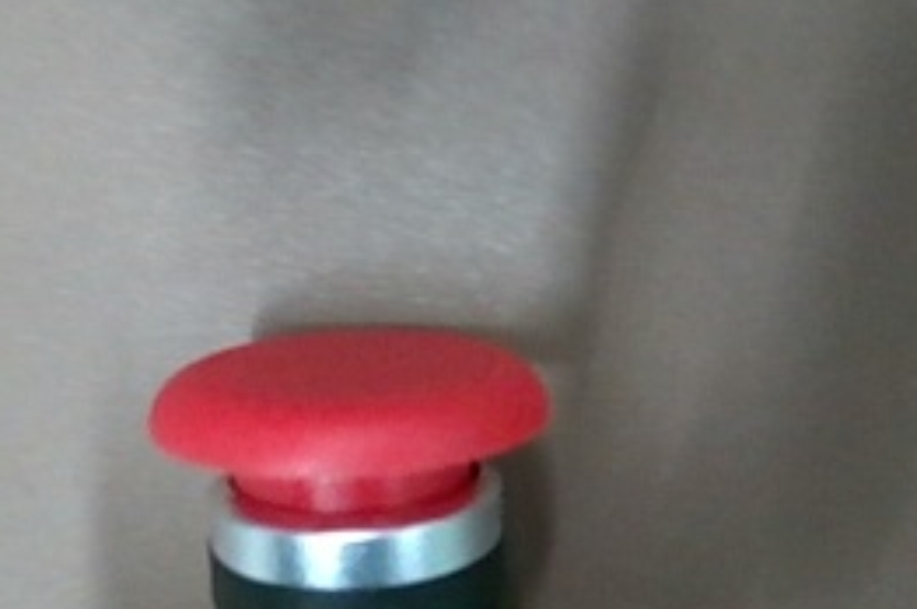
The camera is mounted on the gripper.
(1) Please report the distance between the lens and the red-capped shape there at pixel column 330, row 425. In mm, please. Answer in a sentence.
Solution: The camera sees the red-capped shape there at pixel column 330, row 425 at a depth of 124 mm.
